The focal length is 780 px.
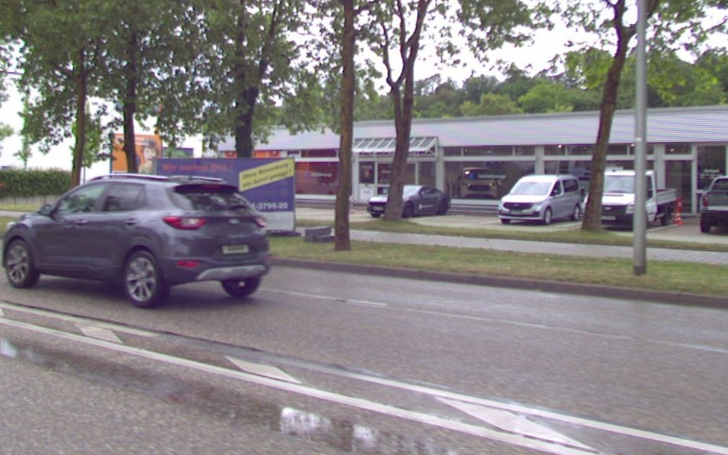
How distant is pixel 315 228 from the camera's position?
8397 millimetres

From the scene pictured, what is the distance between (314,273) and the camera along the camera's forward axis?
835cm

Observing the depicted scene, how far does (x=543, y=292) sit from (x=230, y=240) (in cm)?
551

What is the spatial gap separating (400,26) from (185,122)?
1374 centimetres

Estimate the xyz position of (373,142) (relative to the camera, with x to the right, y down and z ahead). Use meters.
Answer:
(0.47, -4.23, 39.62)

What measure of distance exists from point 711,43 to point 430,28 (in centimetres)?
822

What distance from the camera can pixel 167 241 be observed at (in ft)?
27.2

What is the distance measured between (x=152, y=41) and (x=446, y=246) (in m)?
16.3

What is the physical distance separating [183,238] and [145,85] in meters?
19.4

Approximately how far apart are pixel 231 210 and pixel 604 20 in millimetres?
17250

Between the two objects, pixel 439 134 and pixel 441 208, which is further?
pixel 439 134

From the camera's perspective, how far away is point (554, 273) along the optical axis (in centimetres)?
1274

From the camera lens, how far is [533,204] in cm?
2889

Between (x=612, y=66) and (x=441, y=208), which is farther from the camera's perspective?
(x=441, y=208)

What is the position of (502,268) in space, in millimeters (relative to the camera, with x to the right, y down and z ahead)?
(2285, 648, 13268)

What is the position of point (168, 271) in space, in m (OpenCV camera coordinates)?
(-2.12, 0.46, 8.32)

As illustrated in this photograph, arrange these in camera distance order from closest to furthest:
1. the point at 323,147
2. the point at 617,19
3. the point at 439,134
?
the point at 617,19 < the point at 439,134 < the point at 323,147

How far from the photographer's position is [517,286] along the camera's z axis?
39.7 ft

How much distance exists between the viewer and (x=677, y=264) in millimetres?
13469

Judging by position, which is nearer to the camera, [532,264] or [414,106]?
[532,264]

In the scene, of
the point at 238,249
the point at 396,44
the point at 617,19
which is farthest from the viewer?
the point at 396,44

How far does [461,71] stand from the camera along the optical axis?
83.0 feet

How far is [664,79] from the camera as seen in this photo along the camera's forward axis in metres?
21.0
